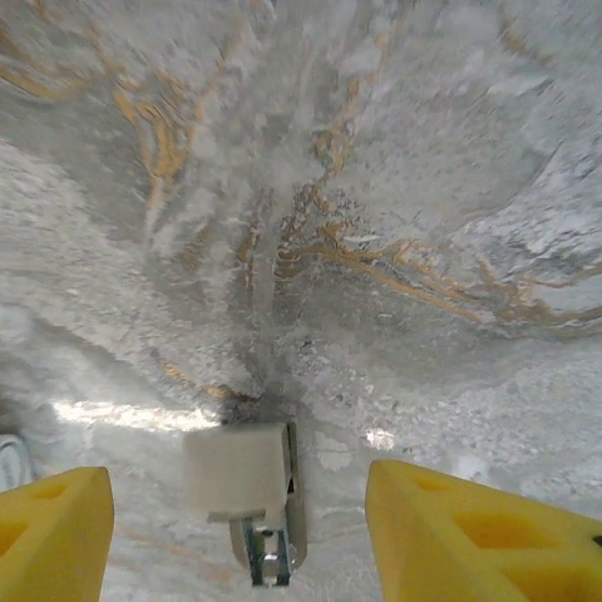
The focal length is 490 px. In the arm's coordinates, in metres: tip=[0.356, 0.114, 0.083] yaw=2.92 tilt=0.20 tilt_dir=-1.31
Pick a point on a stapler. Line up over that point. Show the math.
Stapler: pixel (232, 467)
Spot straight below the gripper: (241, 474)
Gap right in the picture: about -0.002 m
Gap up in the picture: about 0.001 m
Picture right, in the arm's axes = (cos(yaw), sin(yaw)) = (cos(2.92), sin(2.92)) = (-0.976, 0.220)
Picture up, in the arm's axes = (-sin(yaw), cos(yaw)) = (-0.220, -0.976)
Move = gap right * picture right + gap up * picture up = -0.002 * (-0.976, 0.220) + 0.001 * (-0.220, -0.976) = (0.002, -0.001) m
Goal = tip + move = (0.356, 0.114) + (0.002, -0.001) = (0.358, 0.113) m
Distance to move = sqrt(0.002^2 + (-0.001)^2) = 0.002 m
Lined up to begin with (within 0.02 m)? 0.002 < 0.02, so yes
